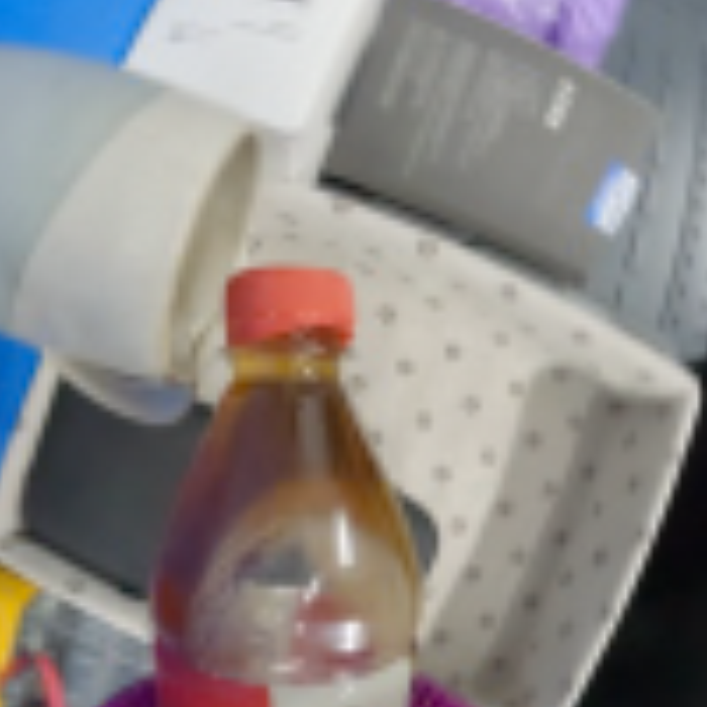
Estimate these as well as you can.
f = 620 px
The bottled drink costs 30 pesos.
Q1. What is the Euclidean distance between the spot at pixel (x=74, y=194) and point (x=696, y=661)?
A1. 42.8 centimetres

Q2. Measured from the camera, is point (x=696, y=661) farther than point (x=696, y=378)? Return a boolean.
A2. False

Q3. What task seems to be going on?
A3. Handling a drink bottle over a basket

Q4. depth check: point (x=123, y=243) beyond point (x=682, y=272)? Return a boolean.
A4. False

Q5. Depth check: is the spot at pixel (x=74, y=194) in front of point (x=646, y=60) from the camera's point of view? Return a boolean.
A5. True

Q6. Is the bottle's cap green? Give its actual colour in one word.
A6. Red

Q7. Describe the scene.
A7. A clear plastic bottle of brown liquid with a red cap stands out in front of a pale basket with small holes. A dark flat object lies in the basket, and a pale rounded object is at the left. Behind them are a dark grey box-like item, a white item and some purple material.

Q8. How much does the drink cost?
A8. The drink costs 30 pesos.

